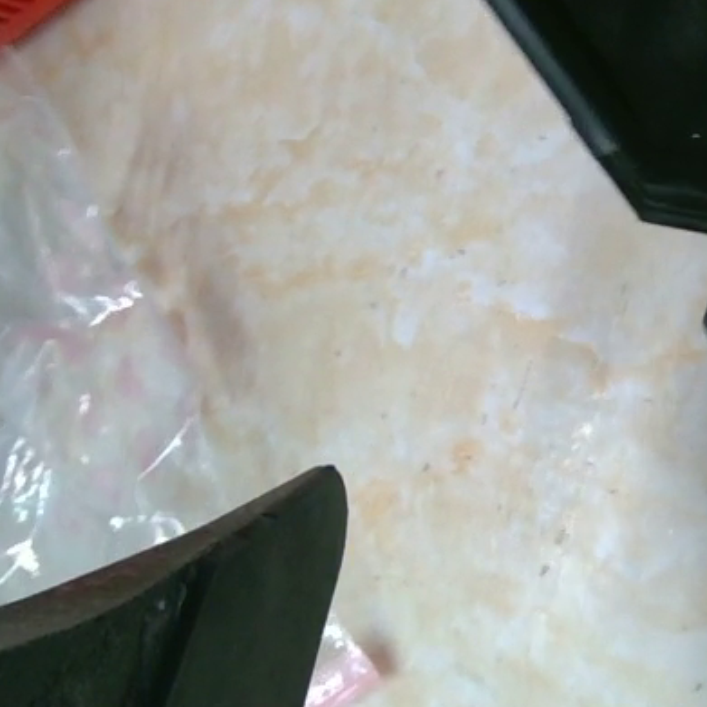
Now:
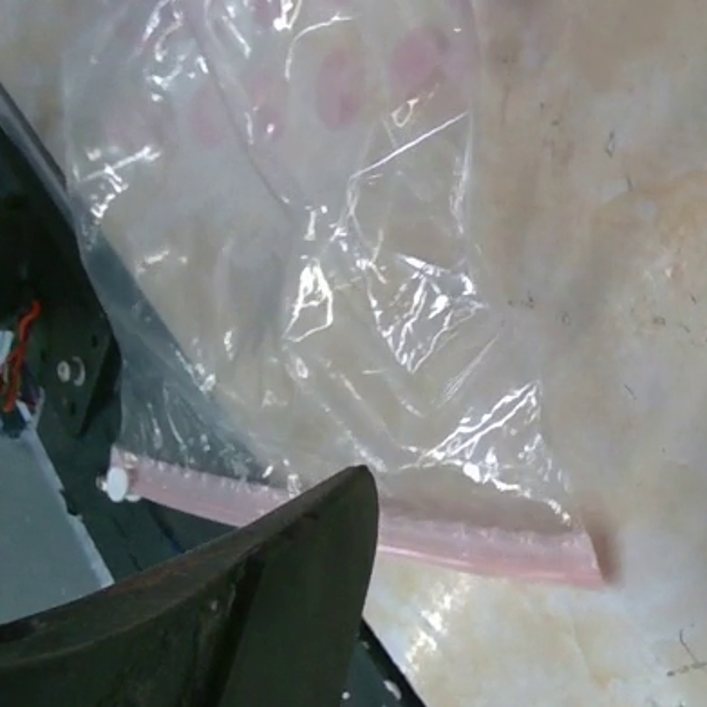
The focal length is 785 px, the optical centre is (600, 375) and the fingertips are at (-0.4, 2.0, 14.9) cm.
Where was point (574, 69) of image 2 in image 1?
[293, 436]
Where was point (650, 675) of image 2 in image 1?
out of view
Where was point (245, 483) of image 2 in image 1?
out of view
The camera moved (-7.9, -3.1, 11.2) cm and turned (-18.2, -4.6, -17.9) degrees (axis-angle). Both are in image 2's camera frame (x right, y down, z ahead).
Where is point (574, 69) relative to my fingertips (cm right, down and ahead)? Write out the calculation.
In image 1: (293, 436)
Lens distortion: small
Without the rotation = (293, 436) rotated by (18.2, 4.6, 17.9) degrees = (387, 98)
Shift in x = 387 - 574 = -187 px
Pixels from centre = 387 - 600 = -213 px
Depth = (focal length * move right - pixels from centre * move ahead) / shift = (785 * (-7.9) - (-213) * 11.2) / (-187) = (-6201.5 - (-2385.6)) / (-187) = -3815.9 / (-187) = 20.4 cm
Right of the camera = (x - centre x) * depth / focal length = (574 - 600) * 20.4 / 785 = -0.7 cm
Down from the camera = (y - centre y) * depth / focal length = (69 - 375) * 20.4 / 785 = -8.0 cm
From the fingertips = (right, down, depth) - fingertips = (-0.7, -8.0, 20.4) - (-0.4, 2.0, 14.9) = (-0.3, -10.0, 5.5) cm
Would closing now pinch that exact spot? no
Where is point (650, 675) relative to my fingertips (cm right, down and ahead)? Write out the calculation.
In image 1: out of view, so can't triangulate
Depth by eye: about 20.1 cm
Right of the camera = (x - centre x) * depth / focal length = (650 - 600) * 20.1 / 785 = 1.3 cm
Down from the camera = (y - centre y) * depth / focal length = (675 - 375) * 20.1 / 785 = 7.7 cm
From the fingertips = (right, down, depth) - fingertips = (1.3, 7.7, 20.1) - (-0.4, 2.0, 14.9) = (1.7, 5.7, 5.2) cm
Would closing now pinch that exact spot? no
